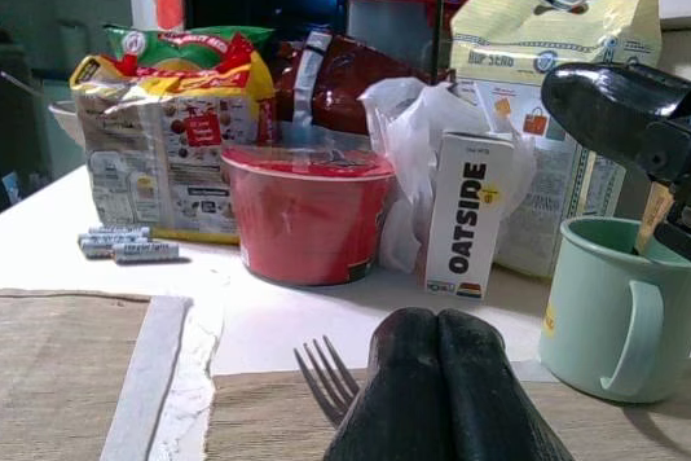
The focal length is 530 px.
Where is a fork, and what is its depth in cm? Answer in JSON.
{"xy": [335, 399], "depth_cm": 25.8}
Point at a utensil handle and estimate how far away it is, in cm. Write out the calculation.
Pixel: (639, 350)
Endpoints: (620, 394), (653, 285)
Apparent size = sqrt((653 - 620)^2 + (394 - 285)^2) = 114 px
Actual size ≈ 5.7 cm
Distance from the camera = focal length * actual size / apparent size = 530 * 5.7 / 114 = 26.5 cm
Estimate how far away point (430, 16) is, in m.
0.479
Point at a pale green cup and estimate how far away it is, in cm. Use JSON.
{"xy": [625, 314], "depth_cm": 25.6}
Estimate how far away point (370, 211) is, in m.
0.374
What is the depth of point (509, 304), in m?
0.385
